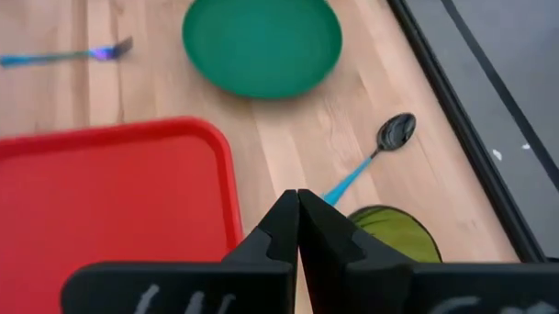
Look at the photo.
Give the straight-line distance between the tray at (91, 196) and the tool tip. Roughly is fine. Answer in a sentence.
Answer: It's 36 cm.
